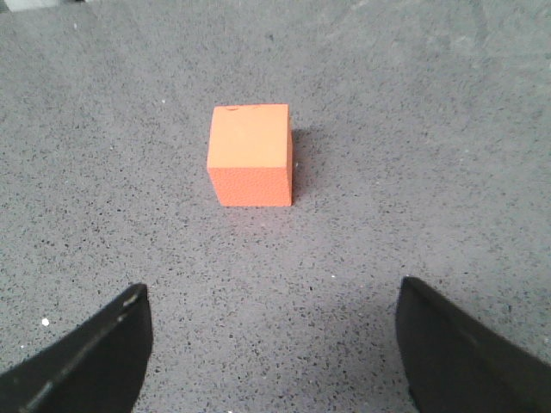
Input: i need the depth for pixel (315, 57)
I need it in centimeters. Roughly is fine. Write numbers in words.
Output: Forty-five centimetres.
Input: Does pixel (541, 16) fall at a range of less than 30 centimetres from the camera?
Output: No.
Input: How far away does pixel (403, 147) sit from the point where this was shot (centimeters)? Roughly is fine. Write numbers in words.
Output: Thirty-eight centimetres.
Input: Find the distance between pixel (111, 320) and the camera. I need it in centimeters. Roughly is fine. Write numbers in words.
Output: Nine centimetres.
Input: What's the camera's distance to pixel (315, 121) (centimeters)? Roughly is fine. Write numbers in words.
Output: Forty centimetres.
